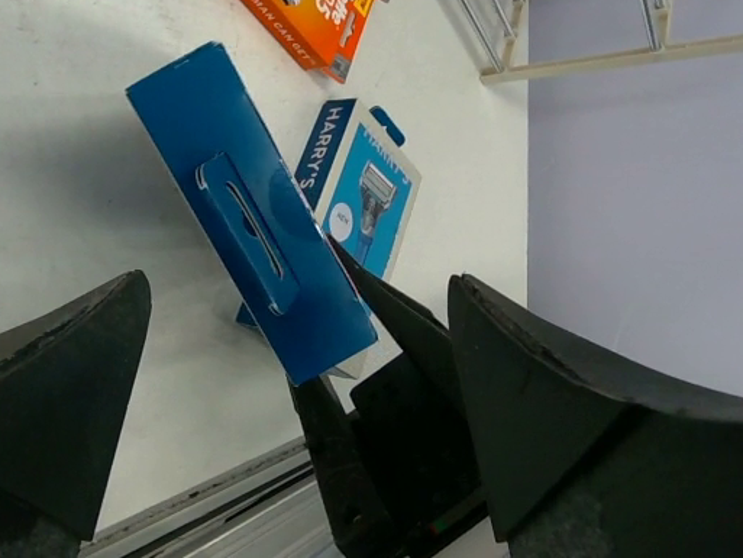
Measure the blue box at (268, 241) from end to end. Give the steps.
Actual span ≈ 11.1 cm
Edges: (170, 63), (336, 362)
Apparent span = √((336 - 170)² + (362 - 63)²) = 342 px
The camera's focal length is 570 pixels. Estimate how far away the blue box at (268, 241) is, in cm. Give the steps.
Depth = focal length × actual span / apparent span = 570 × 11.1 / 342 = 18.5 cm
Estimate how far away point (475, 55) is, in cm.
67.5
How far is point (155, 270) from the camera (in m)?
0.34
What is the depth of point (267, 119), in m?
0.41
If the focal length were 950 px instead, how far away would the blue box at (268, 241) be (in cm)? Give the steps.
Depth = focal length × actual span / apparent span = 950 × 11.1 / 342 = 30.8 cm
